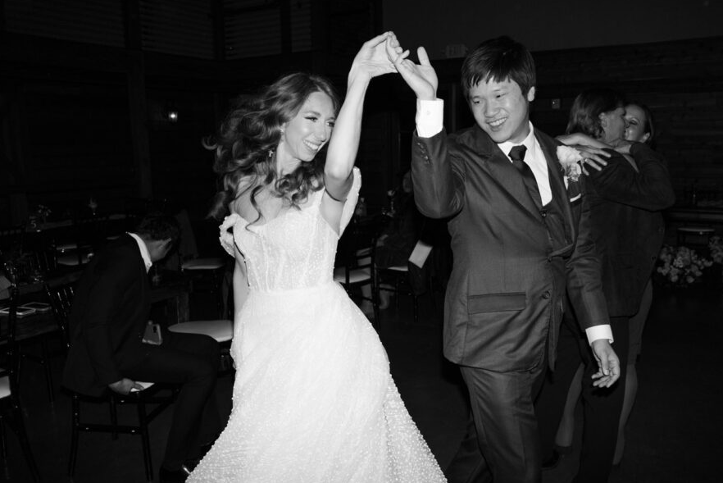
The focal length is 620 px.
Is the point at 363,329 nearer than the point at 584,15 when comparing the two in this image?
Yes

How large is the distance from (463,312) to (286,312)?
587mm

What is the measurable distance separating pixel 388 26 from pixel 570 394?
9809 mm

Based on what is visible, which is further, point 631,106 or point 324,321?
point 631,106

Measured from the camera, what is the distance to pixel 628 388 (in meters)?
2.97

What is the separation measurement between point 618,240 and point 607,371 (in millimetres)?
714

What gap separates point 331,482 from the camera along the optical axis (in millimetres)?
1941

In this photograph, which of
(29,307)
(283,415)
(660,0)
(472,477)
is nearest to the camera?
(283,415)

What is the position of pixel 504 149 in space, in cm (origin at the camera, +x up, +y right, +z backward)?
(32, 50, -215)

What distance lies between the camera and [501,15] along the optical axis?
10.4 m

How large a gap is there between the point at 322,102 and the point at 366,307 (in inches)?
176

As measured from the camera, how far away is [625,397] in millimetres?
2977

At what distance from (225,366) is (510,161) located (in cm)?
323

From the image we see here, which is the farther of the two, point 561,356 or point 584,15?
point 584,15

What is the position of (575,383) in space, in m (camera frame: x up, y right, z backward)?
(-0.79, 1.19, -3.44)

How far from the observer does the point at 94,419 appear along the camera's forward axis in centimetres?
408

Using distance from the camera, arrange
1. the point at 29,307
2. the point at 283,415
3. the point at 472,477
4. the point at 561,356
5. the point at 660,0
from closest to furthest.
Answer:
the point at 283,415
the point at 472,477
the point at 561,356
the point at 29,307
the point at 660,0

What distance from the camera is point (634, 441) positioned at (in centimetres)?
352

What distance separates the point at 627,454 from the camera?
3.37 meters

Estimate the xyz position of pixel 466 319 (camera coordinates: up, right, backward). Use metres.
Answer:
(-0.26, 0.35, -2.07)

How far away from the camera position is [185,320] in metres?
4.88

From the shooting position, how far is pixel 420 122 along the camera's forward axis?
68.2 inches

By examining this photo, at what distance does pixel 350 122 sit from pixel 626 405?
2.20 meters
